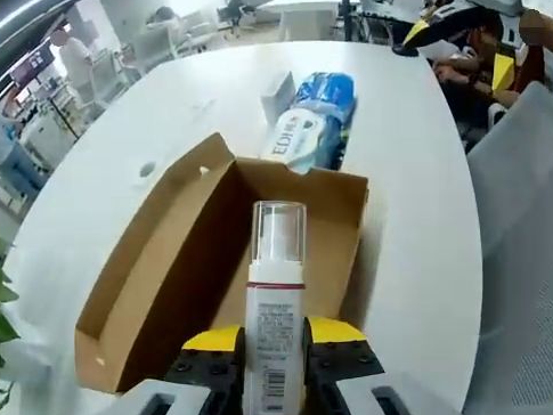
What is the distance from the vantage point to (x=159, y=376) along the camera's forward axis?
7.27 inches

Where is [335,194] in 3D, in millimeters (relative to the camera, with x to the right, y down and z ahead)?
(64, -14, 256)

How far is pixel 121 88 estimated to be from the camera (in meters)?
2.334

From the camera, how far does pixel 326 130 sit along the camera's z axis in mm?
320

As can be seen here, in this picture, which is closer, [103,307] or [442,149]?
[103,307]

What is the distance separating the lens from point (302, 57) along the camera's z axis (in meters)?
0.635

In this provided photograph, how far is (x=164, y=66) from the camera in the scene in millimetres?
919

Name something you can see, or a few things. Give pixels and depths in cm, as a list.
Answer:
- spray bottle (274, 315): 10.0 cm
- shoe box (222, 283): 27.7 cm

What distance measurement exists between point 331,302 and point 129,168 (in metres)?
0.488

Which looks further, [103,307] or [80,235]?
[80,235]

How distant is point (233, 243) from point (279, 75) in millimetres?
358

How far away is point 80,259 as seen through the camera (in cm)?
34.6

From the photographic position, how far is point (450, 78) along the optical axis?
2.220ft

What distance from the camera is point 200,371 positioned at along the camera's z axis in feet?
0.216

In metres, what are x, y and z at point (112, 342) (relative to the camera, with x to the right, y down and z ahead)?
(-0.201, 0.165, 0.210)

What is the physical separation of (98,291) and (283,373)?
306mm

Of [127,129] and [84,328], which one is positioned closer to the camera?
[84,328]

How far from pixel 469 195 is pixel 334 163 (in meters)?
0.226
